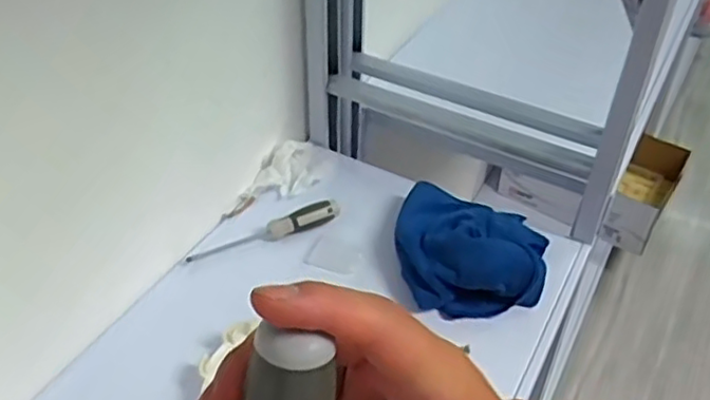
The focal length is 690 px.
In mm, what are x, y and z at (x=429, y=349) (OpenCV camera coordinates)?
(26, 52, 242)

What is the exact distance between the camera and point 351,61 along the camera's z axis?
0.958 metres

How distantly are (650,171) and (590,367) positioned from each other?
63.0 centimetres

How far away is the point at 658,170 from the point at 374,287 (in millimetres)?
1625

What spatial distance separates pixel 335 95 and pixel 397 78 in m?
0.091

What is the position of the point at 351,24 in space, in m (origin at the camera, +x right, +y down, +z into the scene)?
(-0.005, -0.237, 0.928)

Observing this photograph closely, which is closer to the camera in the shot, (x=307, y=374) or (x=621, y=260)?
(x=307, y=374)

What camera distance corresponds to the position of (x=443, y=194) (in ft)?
2.777

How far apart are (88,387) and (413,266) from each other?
13.94 inches

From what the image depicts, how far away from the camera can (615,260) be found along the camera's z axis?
86.13 inches

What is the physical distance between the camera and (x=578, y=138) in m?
0.858

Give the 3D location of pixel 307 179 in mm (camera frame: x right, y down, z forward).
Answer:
(-62, -27, 918)

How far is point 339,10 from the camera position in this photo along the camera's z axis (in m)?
0.902

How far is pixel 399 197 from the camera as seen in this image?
3.052 ft

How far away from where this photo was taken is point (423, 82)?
37.10 inches

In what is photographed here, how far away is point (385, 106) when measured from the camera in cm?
94.2

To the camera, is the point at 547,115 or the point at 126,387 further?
the point at 547,115

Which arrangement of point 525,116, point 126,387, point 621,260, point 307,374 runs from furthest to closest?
1. point 621,260
2. point 525,116
3. point 126,387
4. point 307,374

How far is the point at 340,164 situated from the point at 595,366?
4.889 feet

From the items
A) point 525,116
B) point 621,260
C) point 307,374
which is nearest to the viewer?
point 307,374

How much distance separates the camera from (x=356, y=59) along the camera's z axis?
0.969 m

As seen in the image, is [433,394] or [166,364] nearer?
[433,394]

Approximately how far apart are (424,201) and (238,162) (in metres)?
0.280
